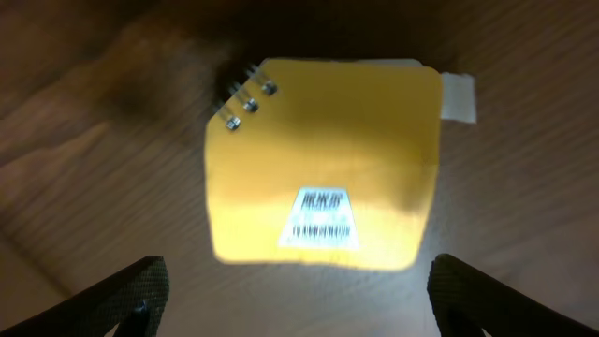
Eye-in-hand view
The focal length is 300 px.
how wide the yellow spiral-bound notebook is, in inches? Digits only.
3.1
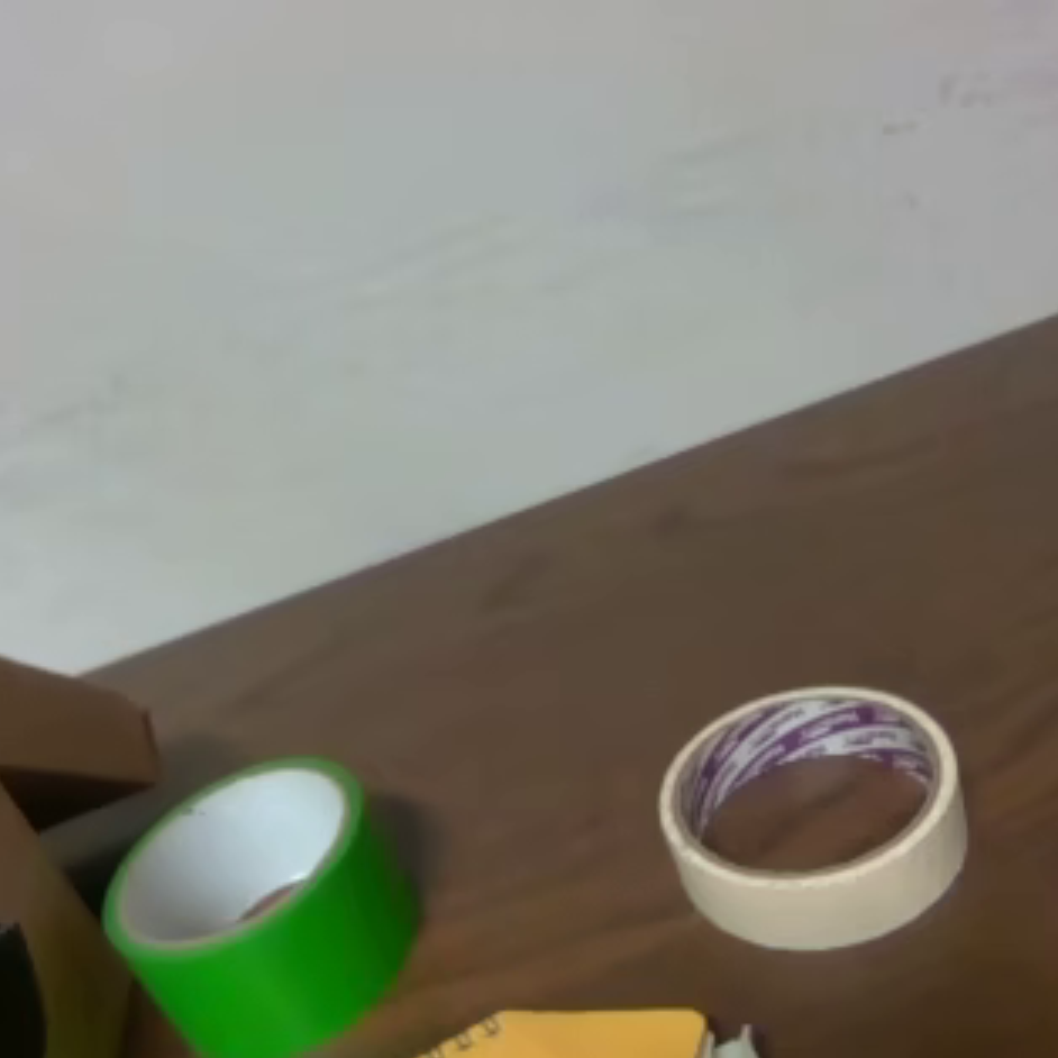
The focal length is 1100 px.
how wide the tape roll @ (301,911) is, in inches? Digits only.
3.2
